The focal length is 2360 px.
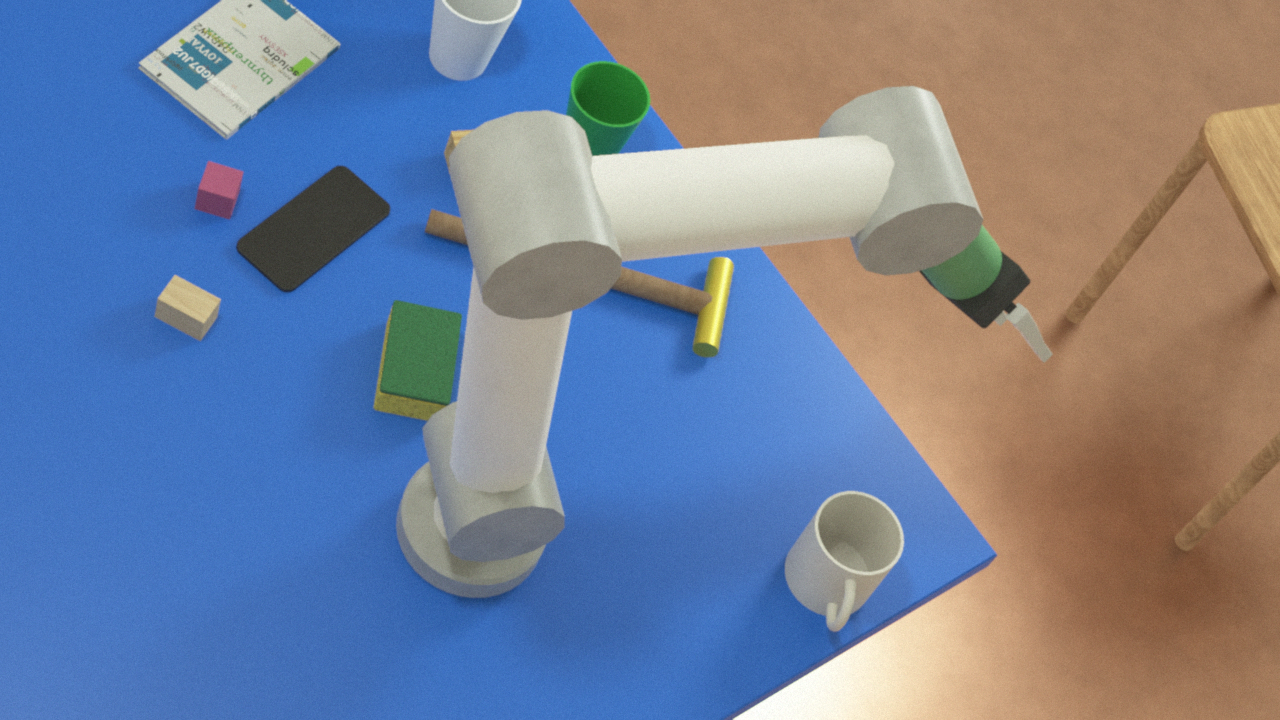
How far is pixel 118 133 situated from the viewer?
2.358m

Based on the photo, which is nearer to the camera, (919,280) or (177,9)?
(177,9)

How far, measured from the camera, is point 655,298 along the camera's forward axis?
94.79 inches

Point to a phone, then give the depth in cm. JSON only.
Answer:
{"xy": [313, 228], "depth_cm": 235.0}

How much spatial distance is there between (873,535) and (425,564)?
442 mm

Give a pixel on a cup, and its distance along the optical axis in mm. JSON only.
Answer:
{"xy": [607, 104], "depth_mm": 2489}

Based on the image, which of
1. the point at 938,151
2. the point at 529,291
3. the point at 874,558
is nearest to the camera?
the point at 529,291

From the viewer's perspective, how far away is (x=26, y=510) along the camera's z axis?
6.960ft

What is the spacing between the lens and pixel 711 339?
2385mm

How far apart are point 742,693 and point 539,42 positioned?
30.42 inches

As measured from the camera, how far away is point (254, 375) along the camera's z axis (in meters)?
2.255

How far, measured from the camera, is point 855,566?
2316 mm

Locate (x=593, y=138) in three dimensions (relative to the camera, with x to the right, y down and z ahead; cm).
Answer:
(-4.8, -22.8, 242.9)

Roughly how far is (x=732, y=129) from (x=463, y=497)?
58.91 inches

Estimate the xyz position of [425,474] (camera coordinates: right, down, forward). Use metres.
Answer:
(-0.201, 0.107, 2.208)

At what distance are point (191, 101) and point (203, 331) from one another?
277 millimetres

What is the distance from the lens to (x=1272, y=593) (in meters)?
3.296

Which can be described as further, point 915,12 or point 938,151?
point 915,12

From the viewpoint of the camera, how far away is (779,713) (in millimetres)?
2995
